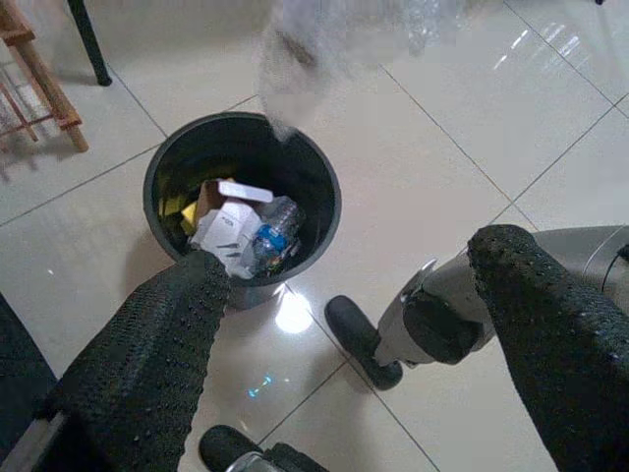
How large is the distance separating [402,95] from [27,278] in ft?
2.757

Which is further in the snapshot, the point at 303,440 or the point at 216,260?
the point at 303,440

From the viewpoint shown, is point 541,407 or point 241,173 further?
point 241,173

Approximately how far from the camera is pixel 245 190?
609mm

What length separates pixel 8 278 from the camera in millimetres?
643

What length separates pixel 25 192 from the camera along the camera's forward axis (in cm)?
69.3

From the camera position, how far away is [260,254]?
2.002 feet

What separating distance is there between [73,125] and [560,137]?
1078 millimetres

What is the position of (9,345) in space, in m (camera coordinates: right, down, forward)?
(-0.408, 0.145, 0.525)

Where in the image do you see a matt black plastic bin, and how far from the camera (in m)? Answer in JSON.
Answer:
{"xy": [319, 206], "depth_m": 0.591}

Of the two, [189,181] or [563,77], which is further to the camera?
[563,77]

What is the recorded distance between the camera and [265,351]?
68.4 cm

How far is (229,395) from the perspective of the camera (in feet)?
2.124

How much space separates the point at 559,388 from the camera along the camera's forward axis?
0.223ft

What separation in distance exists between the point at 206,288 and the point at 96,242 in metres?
0.704

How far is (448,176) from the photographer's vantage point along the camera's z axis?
89.1cm

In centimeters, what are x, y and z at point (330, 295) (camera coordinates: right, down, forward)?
(2.4, 11.0, 74.0)

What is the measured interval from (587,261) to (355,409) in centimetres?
51.7
